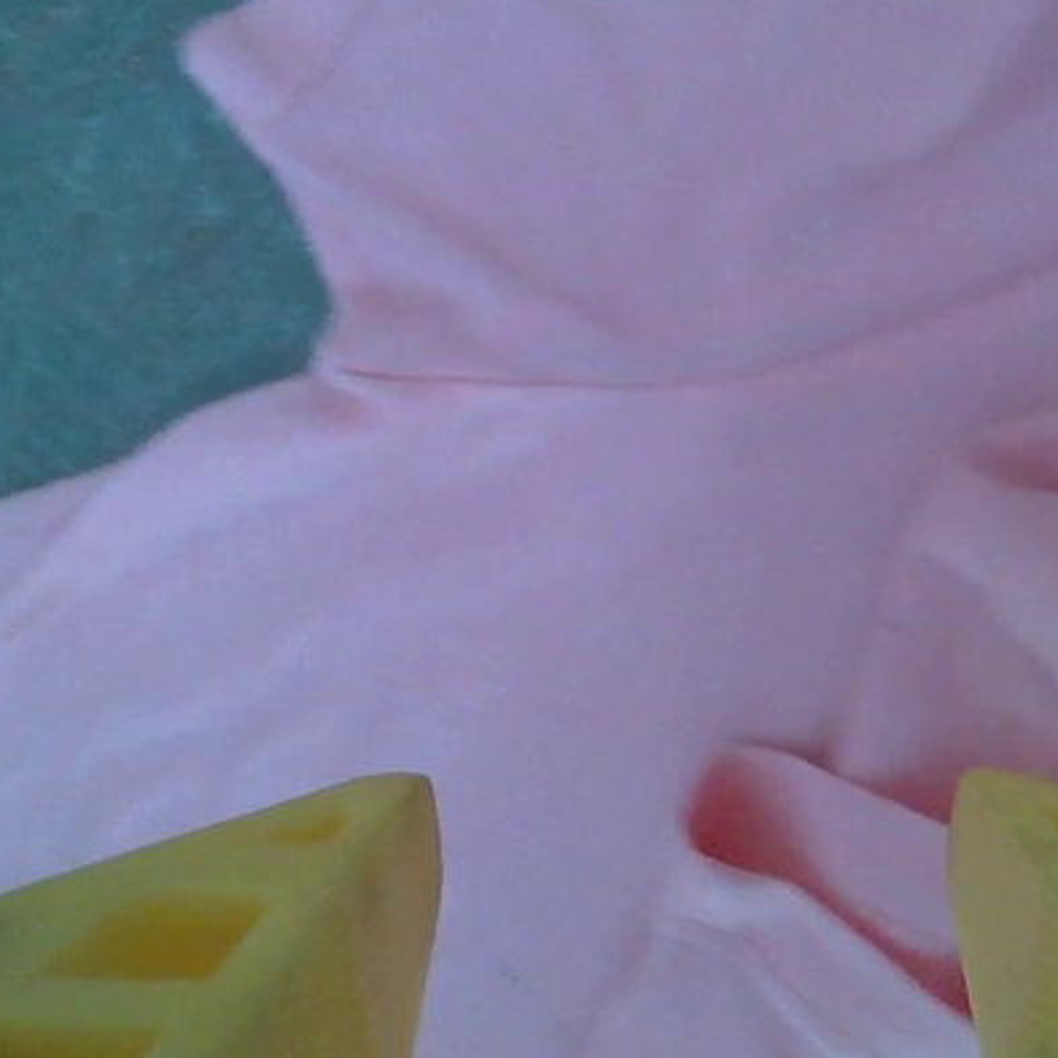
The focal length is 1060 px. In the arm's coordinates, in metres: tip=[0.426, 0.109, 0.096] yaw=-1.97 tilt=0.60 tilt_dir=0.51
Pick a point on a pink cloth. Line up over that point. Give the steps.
Pink cloth: at (927, 246)
Spot straight below the gripper: (932, 613)
Gap right in the picture ≈ -0.002 m
Gap up in the picture ≈ 0.056 m
Picture right, in the arm's axes = (cos(yaw), sin(yaw)) = (cos(-1.97), sin(-1.97)) = (-0.389, -0.921)
Picture up, in the arm's axes = (-sin(yaw), cos(yaw)) = (0.921, -0.389)
Move = gap right × picture right + gap up × picture up = -0.002 × (-0.389, -0.921) + 0.056 × (0.921, -0.389) = (0.052, -0.020) m
New position = tip + move = (0.426, 0.109) + (0.052, -0.020) = (0.478, 0.089) m
Length of the move = √(0.052² + (-0.020)²) = 0.056 m
Lined up before the move (within 0.02 m)? 0.056 ≥ 0.02, so no
